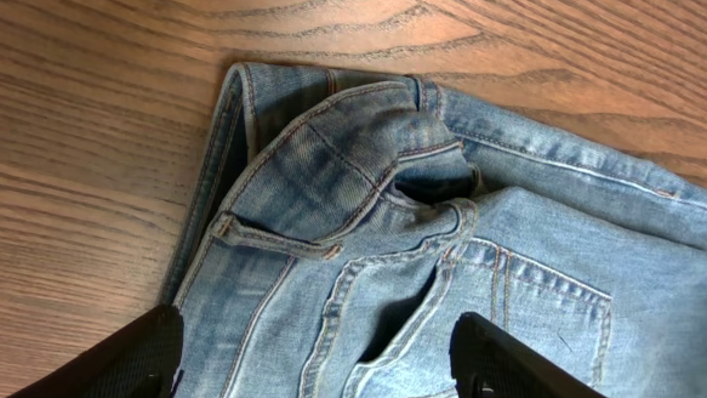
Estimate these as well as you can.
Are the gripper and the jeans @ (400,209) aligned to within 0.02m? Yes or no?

no

